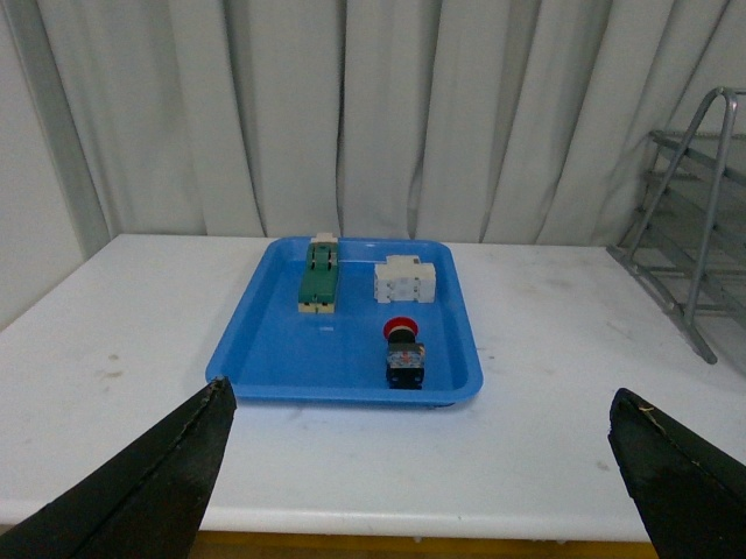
Question: How far does the TCP still need to travel forward to reach the level of the button @ x=405, y=355? Report lengths in mm.
Answer: 284

